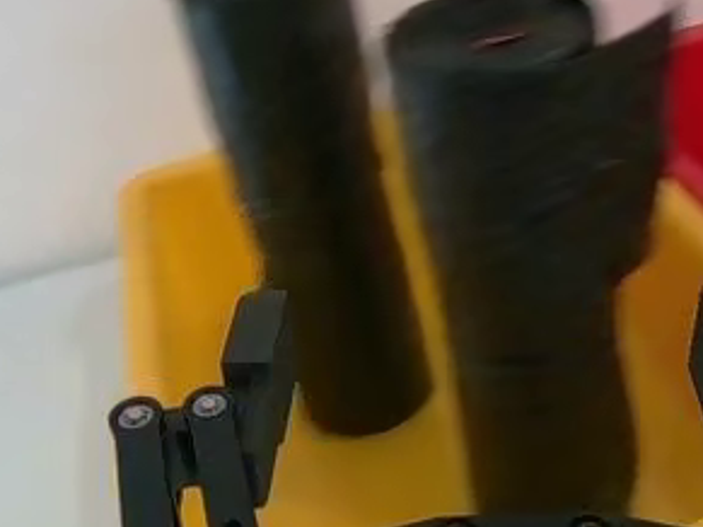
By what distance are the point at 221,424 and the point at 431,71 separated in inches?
3.13

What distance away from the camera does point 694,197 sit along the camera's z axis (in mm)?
296

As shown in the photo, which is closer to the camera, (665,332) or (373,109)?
(373,109)

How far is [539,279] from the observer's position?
0.670ft

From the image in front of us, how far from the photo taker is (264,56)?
0.820 ft

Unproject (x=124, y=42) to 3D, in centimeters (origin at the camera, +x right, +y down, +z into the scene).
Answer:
(-9.7, -9.6, 42.9)

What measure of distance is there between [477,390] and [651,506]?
8.8 centimetres

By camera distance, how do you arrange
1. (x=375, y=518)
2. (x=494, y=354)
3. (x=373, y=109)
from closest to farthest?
(x=494, y=354) → (x=373, y=109) → (x=375, y=518)

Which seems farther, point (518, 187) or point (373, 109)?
point (373, 109)

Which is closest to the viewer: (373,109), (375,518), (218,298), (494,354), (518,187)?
(518,187)

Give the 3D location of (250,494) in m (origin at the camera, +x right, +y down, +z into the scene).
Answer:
(-0.014, 0.033, 0.140)

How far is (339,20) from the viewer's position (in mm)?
255

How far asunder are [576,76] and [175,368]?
0.183 metres

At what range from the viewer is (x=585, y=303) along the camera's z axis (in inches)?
8.32

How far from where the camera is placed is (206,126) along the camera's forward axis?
0.457 m

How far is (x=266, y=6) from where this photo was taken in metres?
0.242

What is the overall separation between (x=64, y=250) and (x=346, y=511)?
9.01 inches

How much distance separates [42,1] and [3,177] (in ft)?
0.277

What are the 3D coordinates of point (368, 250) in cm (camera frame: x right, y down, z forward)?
(0.6, -0.4, 29.3)

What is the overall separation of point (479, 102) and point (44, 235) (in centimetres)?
33.3

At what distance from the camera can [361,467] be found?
1.062 feet

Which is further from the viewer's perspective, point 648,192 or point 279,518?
point 279,518

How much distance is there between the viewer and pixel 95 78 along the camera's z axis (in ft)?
1.426
